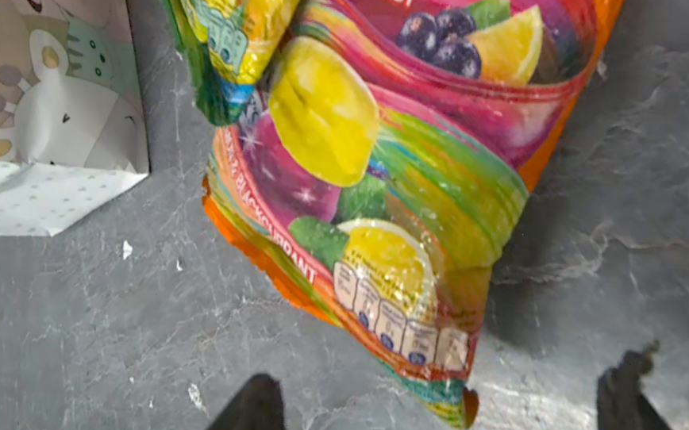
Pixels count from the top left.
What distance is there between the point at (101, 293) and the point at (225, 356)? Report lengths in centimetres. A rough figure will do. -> It's about 11 centimetres.
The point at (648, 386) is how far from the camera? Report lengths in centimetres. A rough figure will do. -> Roughly 13 centimetres.
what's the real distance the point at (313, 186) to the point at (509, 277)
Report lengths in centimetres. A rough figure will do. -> My estimate is 6 centimetres.
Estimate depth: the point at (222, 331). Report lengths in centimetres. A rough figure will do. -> Somewhere near 25 centimetres.
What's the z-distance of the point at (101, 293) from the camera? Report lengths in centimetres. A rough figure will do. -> Close to 33 centimetres.
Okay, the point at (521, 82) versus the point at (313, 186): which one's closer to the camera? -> That's the point at (521, 82).
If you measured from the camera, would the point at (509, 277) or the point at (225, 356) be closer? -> The point at (509, 277) is closer.
